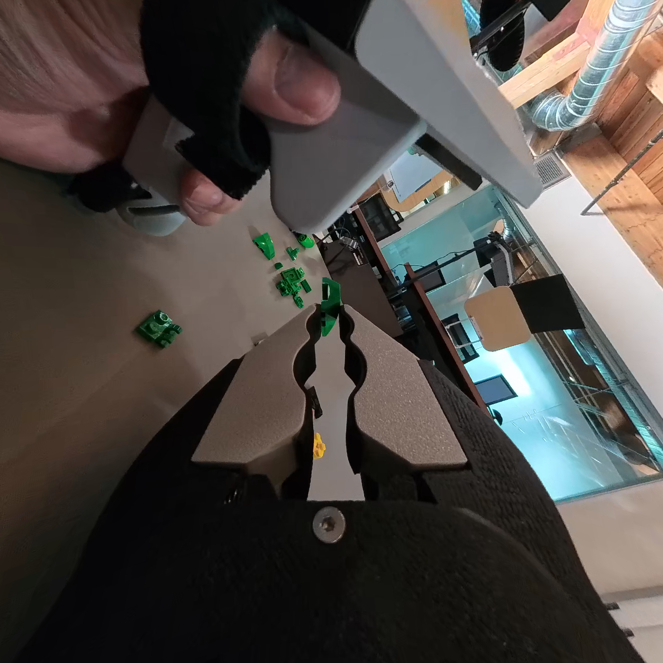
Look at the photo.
From the lens, the spot at pixel (x=209, y=296) is about 17.4 centimeters away.
Of the spot at pixel (x=550, y=64) and the spot at pixel (x=499, y=404), the one in front from the camera's view is the spot at pixel (x=550, y=64).
Along the camera's viewing axis, the spot at pixel (x=35, y=37) is 6.5 centimeters out.
The spot at pixel (x=49, y=364) appears at a camera distance of 8.8 centimeters.
The distance separating the spot at pixel (x=550, y=64) and the spot at pixel (x=499, y=404) is roughly 328.9 centimeters.
Comparing the spot at pixel (x=451, y=477) with the spot at pixel (x=582, y=133), the nearer to the camera is the spot at pixel (x=451, y=477).
